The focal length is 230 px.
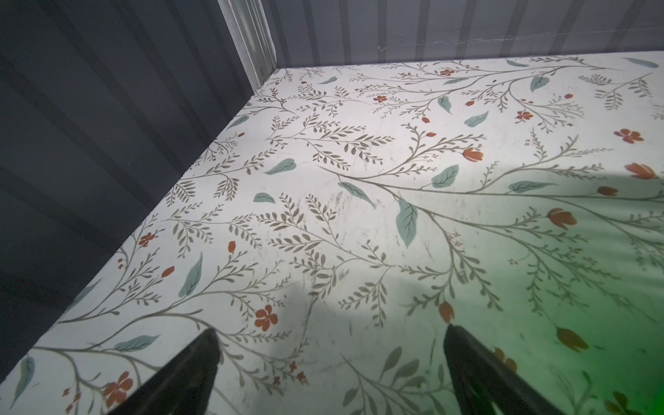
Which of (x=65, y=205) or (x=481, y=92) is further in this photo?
(x=481, y=92)

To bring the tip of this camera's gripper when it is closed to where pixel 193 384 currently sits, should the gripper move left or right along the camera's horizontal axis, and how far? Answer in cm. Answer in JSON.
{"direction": "left", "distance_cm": 4.6}

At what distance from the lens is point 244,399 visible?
0.402 feet

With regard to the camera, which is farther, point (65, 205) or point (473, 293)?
point (65, 205)

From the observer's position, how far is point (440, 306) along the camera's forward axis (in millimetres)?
134

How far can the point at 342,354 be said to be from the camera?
127 millimetres

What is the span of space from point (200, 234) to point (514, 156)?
269mm

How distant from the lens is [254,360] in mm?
133

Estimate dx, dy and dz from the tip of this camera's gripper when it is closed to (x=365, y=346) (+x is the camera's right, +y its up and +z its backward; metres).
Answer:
(0.019, -0.021, -0.034)

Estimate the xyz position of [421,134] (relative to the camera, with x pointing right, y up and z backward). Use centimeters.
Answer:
(8.7, 6.7, -22.8)

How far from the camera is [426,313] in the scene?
133 mm

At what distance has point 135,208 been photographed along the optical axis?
0.831ft

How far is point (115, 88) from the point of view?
8.93 inches

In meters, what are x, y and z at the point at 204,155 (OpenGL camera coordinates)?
(-0.146, 0.055, -0.267)

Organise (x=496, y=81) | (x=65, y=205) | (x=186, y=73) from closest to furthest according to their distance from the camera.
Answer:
1. (x=65, y=205)
2. (x=496, y=81)
3. (x=186, y=73)

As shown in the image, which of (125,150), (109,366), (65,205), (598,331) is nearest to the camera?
(598,331)

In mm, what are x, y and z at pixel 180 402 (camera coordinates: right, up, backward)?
(-48, -57, -73)

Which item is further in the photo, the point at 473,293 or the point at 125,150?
the point at 125,150

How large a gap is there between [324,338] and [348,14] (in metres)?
0.399

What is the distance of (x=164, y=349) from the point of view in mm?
145

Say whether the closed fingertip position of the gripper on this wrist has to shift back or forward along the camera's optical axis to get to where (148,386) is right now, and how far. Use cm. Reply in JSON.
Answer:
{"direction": "back", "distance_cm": 2.9}

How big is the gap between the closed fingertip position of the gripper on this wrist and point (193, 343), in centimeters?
5.0

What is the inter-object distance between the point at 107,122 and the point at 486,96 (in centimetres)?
38.3

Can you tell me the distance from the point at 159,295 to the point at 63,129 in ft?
0.528

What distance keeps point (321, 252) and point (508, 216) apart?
0.436 ft

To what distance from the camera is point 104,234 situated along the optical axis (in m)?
0.229
